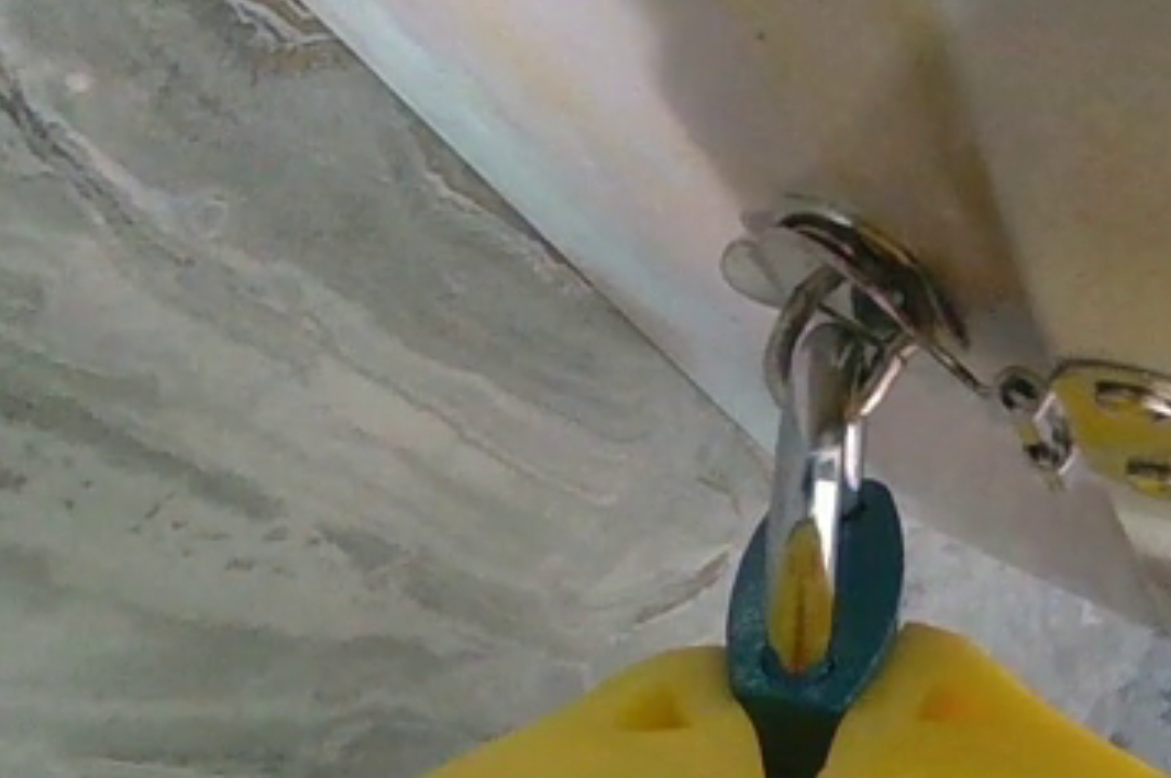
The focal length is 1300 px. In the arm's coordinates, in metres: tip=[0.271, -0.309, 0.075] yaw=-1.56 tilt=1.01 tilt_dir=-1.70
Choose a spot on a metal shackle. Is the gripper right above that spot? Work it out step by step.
Metal shackle: at (813, 440)
Going straight down, the gripper lands at: (247, 439)
Error right in the picture ~ 0.007 m
Error up in the picture ~ 0.021 m
Picture right, in the arm's axes = (cos(yaw), sin(yaw)) = (cos(-1.56), sin(-1.56)) = (0.011, -1.000)
Picture up, in the arm's axes = (-sin(yaw), cos(yaw)) = (1.000, 0.011)
Move = error right * picture right + error up * picture up = 0.007 * (0.011, -1.000) + 0.021 * (1.000, 0.011) = (0.021, -0.007) m
Target = tip + move = (0.271, -0.309) + (0.021, -0.007) = (0.292, -0.316) m
Length of the move = sqrt(0.021**2 + (-0.007)**2) = 0.022 m
Lined up (within 0.02 m)? 0.022 >= 0.02, so no
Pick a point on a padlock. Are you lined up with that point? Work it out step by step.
Padlock: at (819, 598)
Going straight down, the gripper lands at: (247, 439)
Error right in the picture ~ 0.000 m
Error up in the picture ~ 0.015 m (measured parallel to the ground, though from here the point appears below the landing spot)
Picture right, in the arm's axes = (cos(yaw), sin(yaw)) = (cos(-1.56), sin(-1.56)) = (0.011, -1.000)
Picture up, in the arm's axes = (-sin(yaw), cos(yaw)) = (1.000, 0.011)
Move = error right * picture right + error up * picture up = 0.000 * (0.011, -1.000) + 0.015 * (1.000, 0.011) = (0.015, 0.000) m
Target = tip + move = (0.271, -0.309) + (0.015, 0.000) = (0.286, -0.309) m
Length of the move = sqrt(0.015**2 + 0.000**2) = 0.015 m
Lined up (within 0.02 m)? 0.015 < 0.02, so yes
